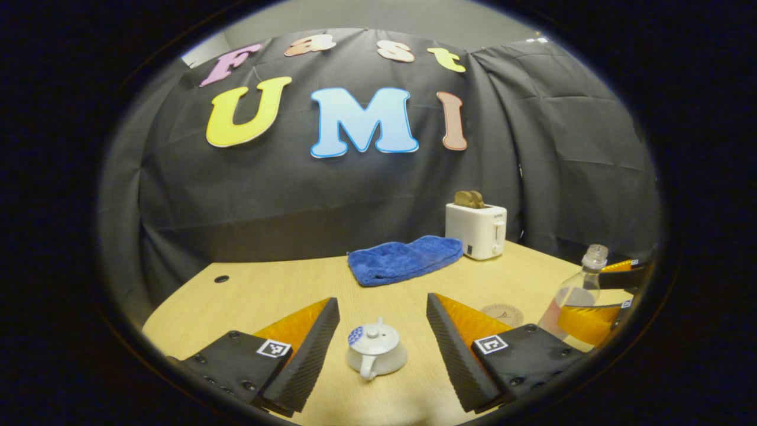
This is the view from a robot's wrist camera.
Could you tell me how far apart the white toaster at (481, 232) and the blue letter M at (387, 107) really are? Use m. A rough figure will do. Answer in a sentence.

I'd say 0.58 m.

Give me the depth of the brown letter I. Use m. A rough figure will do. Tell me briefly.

0.67 m from the camera.

